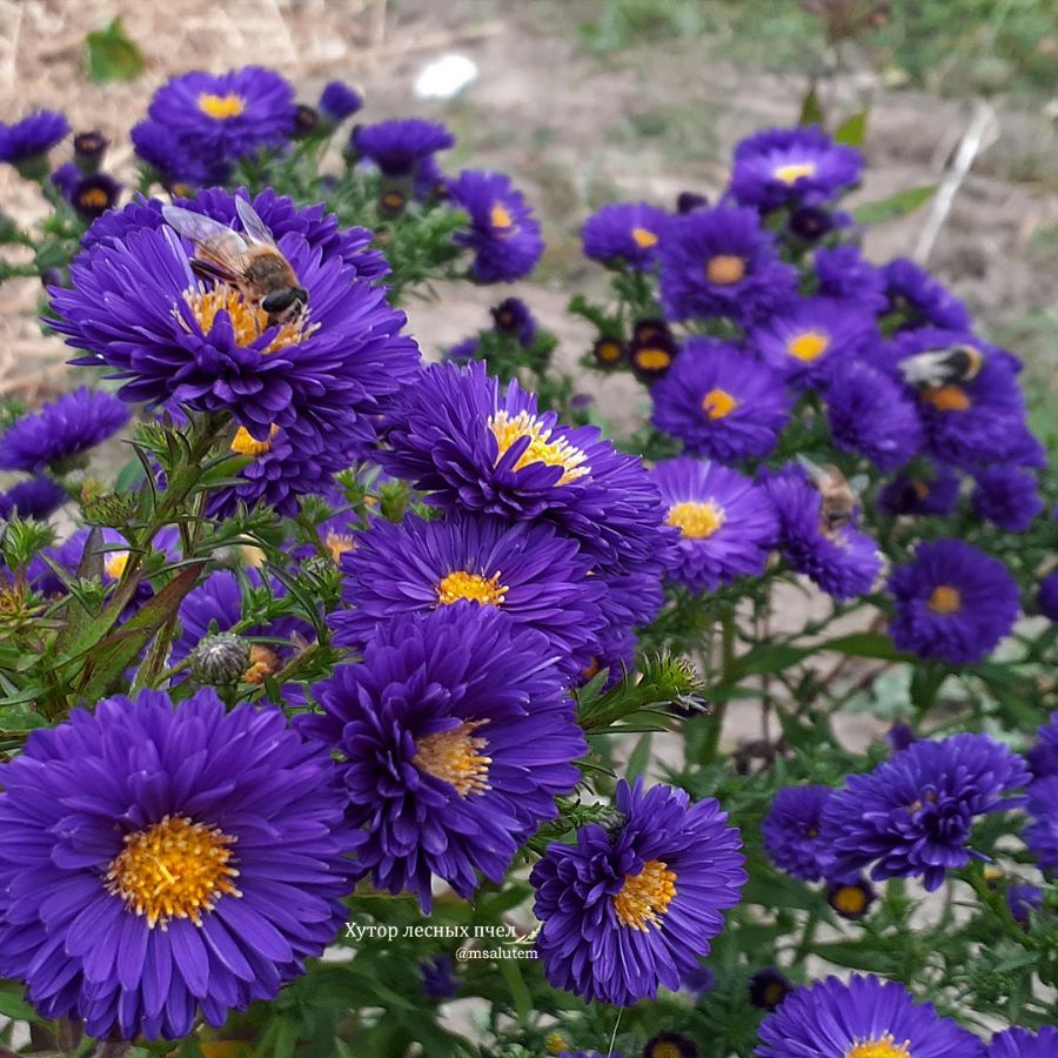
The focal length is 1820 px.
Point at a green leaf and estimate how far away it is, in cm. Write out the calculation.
Location: (134, 635)
Endpoints: (80, 692), (202, 562)
Size in the image = √((202 - 80)² + (692 - 562)²) = 178 px
Physical size ≈ 2.1 cm
Depth = focal length · physical size / size in the image = 1820 · 2.1 / 178 = 21.5 cm
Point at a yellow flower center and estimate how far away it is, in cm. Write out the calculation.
Location: (173, 870)
Endpoints: (106, 885), (233, 858)
Size in the image = √((233 - 106)² + (885 - 858)²) = 130 px
Physical size ≈ 1.3 cm
Depth = focal length · physical size / size in the image = 1820 · 1.3 / 130 = 18.2 cm
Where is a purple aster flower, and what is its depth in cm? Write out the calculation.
Location: (239, 337)
Endpoints: (52, 292), (412, 376)
Size in the image = √((412 - 52)² + (376 - 292)²) = 370 px
Physical size ≈ 4.1 cm
Depth = focal length · physical size / size in the image = 1820 · 4.1 / 370 = 20.2 cm
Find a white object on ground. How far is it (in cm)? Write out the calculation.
Location: (444, 76)
Endpoints: (415, 91), (476, 64)
Size in the image = √((476 - 415)² + (91 - 64)²) = 67 px
Physical size ≈ 2.9 cm
Depth = focal length · physical size / size in the image = 1820 · 2.9 / 67 = 78.8 cm
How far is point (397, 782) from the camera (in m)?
0.192
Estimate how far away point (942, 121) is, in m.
0.811
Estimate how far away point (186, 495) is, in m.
0.214
